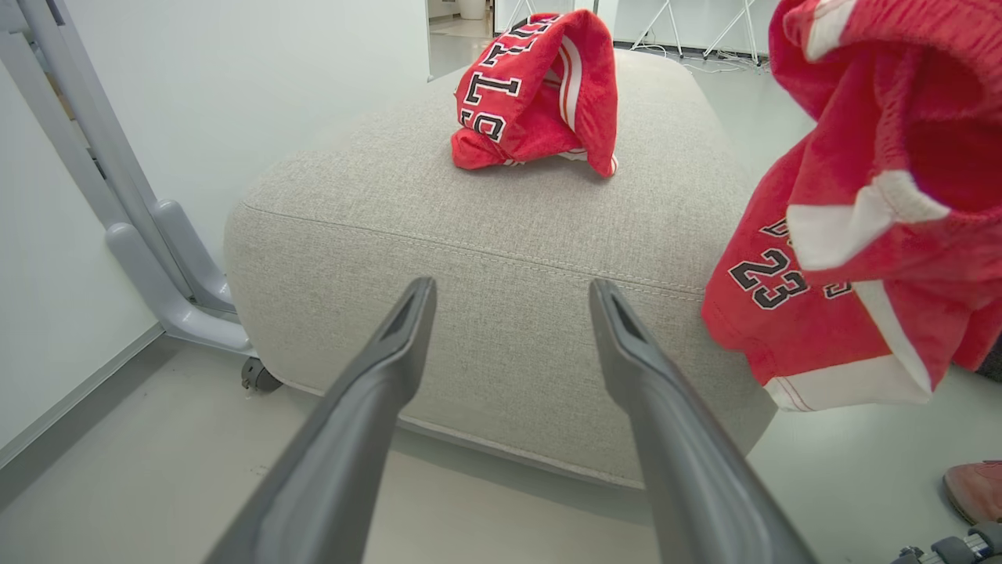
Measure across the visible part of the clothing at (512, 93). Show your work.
Physical size ≈ 13.5 cm
Edge pixels: (455, 93), (616, 93)
Size in pixels = 616 − 455 = 161 px
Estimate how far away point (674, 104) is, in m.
0.51
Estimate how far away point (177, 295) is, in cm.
52.9
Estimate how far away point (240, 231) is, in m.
0.34
